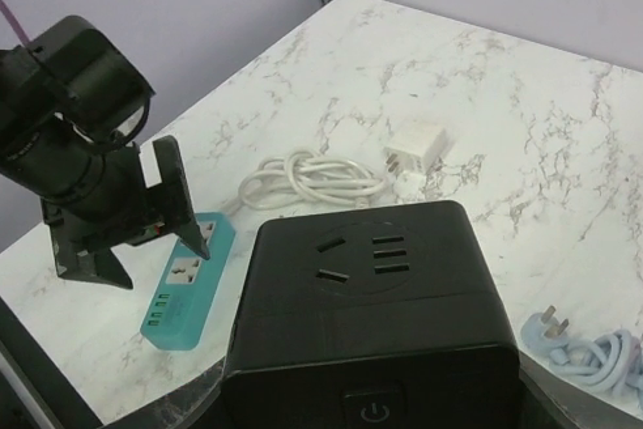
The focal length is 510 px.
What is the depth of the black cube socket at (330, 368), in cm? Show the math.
Physical span: about 5.7 cm
Opposite edges: (225, 380), (516, 349)
Span in pixels = sqrt((516 - 225)^2 + (380 - 349)^2) = 293 px
Depth = focal length * physical span / span in pixels = 510 * 5.7 / 293 = 9.9 cm
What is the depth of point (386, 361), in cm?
9.7
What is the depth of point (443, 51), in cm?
72.7
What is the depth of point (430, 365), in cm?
9.8
